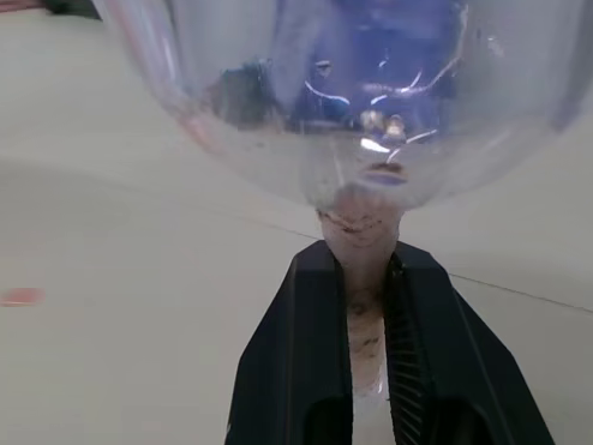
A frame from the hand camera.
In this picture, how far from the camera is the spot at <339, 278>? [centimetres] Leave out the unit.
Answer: 7.7
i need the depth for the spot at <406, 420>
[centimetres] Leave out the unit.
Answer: 6.8
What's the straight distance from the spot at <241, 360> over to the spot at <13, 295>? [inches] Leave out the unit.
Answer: 6.8
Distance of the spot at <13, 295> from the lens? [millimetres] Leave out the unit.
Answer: 199
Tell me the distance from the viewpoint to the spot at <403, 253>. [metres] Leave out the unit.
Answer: 0.085
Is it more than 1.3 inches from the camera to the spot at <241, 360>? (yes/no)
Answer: Yes
